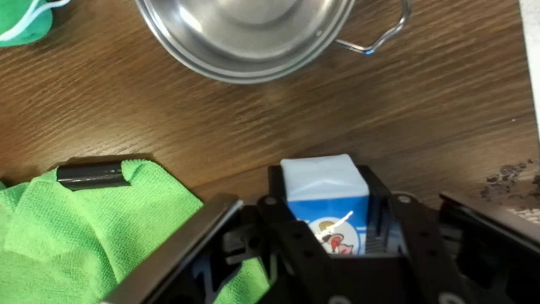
Q: Range to the spot at (445, 95)?
A: 0.173 meters
Q: What distance separates the spot at (525, 47) from the spot at (409, 222)?
A: 0.125 meters
Q: Please tell me the depth of the spot at (409, 222) as seen from the camera.
A: 0.104 meters
Q: The spot at (232, 42) is less than 0.09 meters from camera, true?
A: no
Q: farther from camera: the spot at (133, 56) or the spot at (525, 47)?
A: the spot at (133, 56)
Q: Quick one: depth of the spot at (120, 195)?
A: 0.226 meters
